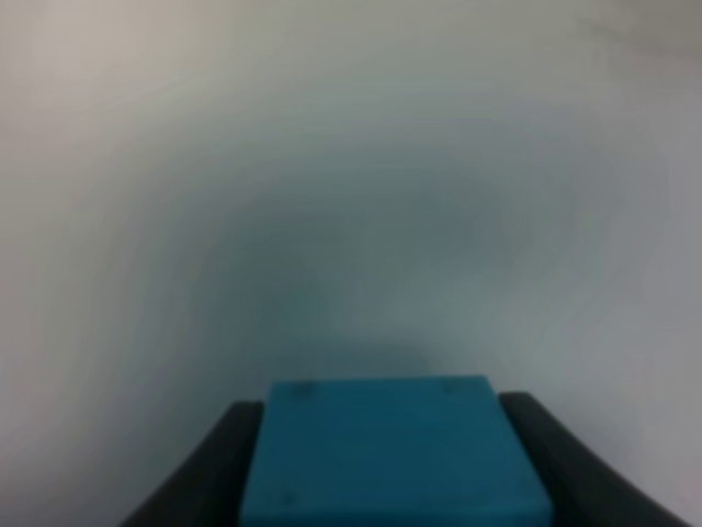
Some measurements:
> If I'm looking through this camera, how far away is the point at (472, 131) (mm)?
168 millimeters from the camera.
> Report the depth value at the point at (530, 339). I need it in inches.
I'd estimate 7.2 inches.
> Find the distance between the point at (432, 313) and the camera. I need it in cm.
The depth is 17.2 centimeters.
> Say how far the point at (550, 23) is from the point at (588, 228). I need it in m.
Roughly 0.055 meters in a straight line.
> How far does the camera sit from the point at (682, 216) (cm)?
19.0 centimeters from the camera.
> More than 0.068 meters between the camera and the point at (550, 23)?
Yes.
